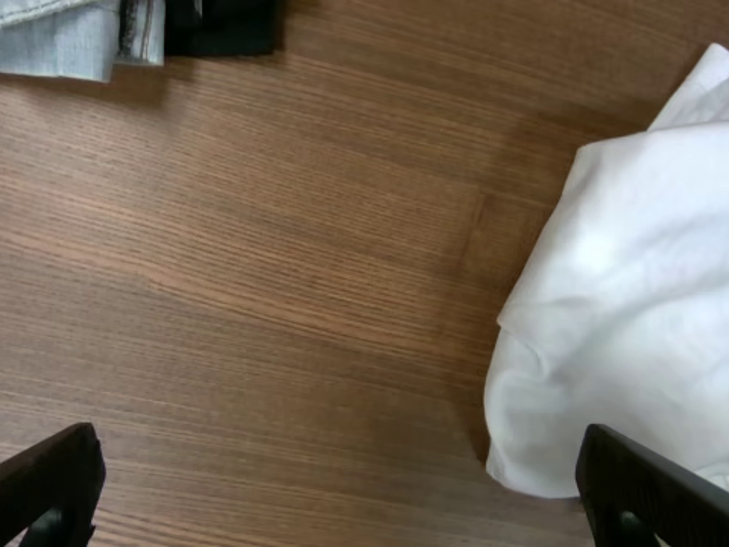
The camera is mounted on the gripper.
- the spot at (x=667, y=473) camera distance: 73 mm
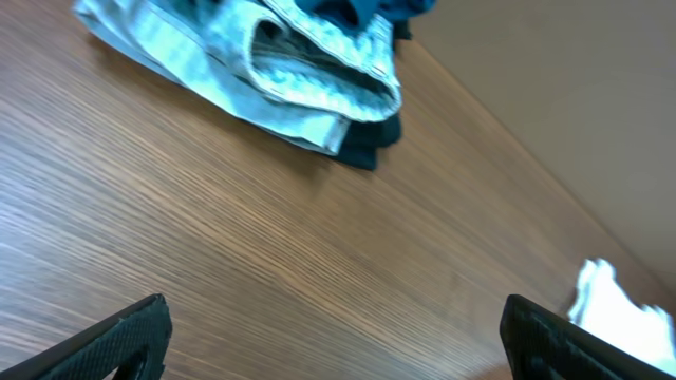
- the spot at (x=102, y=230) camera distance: 189 mm
